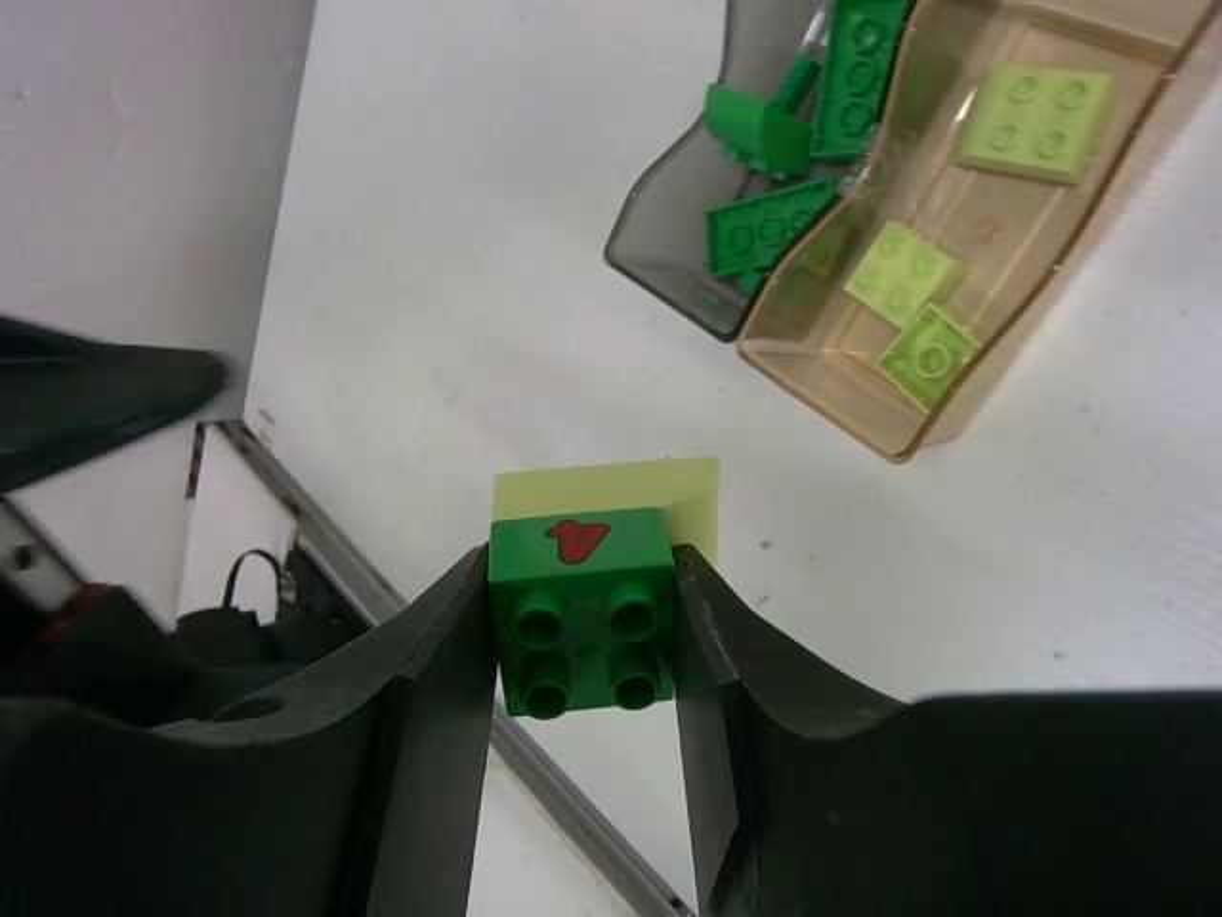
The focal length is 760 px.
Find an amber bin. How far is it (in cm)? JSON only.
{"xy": [1024, 234], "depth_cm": 28.1}
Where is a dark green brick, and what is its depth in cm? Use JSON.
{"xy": [583, 610], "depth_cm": 12.8}
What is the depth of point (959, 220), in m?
0.295
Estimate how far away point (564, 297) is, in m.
0.436
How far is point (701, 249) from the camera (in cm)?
36.3
